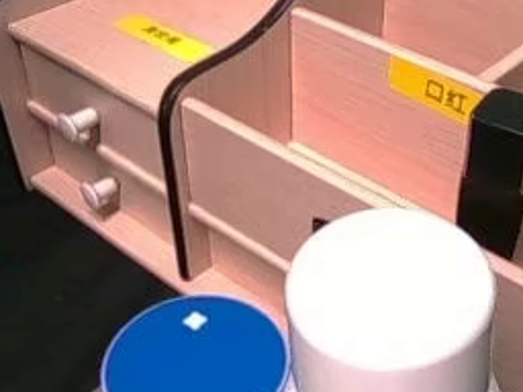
what's the gap in depth from the bottle located at [391, 390] to the surface at [176, 159] -> 6.9 inches
what's the gap in depth from the surface at [209, 156] to the surface at [311, 137] -> 1.7 inches
From the camera, how far is the surface at [415, 74]? -> 10.7 inches
Guess how far the surface at [385, 153] is from the lens. -> 11.8 inches
Which is further into the scene, the surface at [432, 42] or the surface at [467, 256]? -> The surface at [432, 42]
